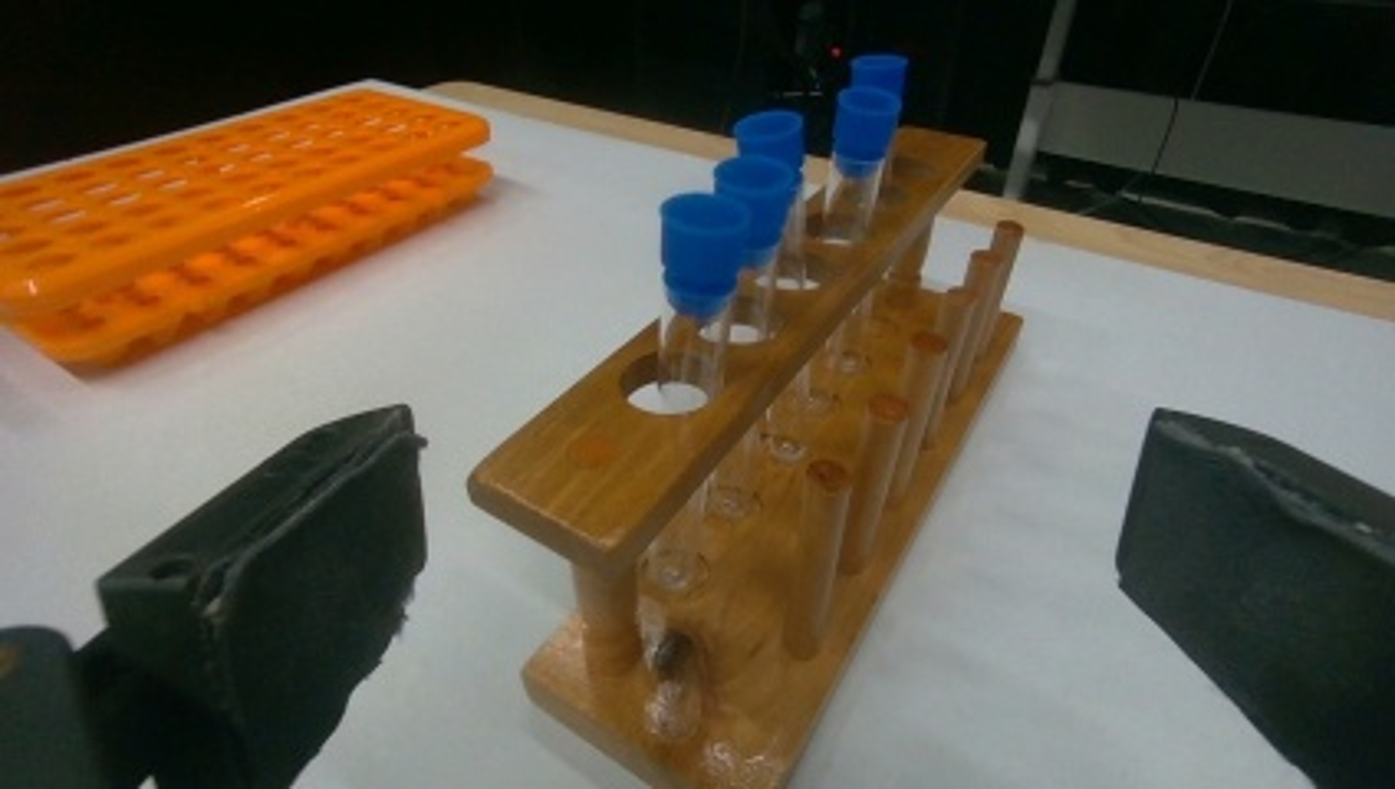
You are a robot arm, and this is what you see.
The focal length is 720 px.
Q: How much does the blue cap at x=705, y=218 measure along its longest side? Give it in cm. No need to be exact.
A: 2 centimeters.
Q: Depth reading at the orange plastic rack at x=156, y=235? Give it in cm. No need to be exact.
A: 30 centimeters.
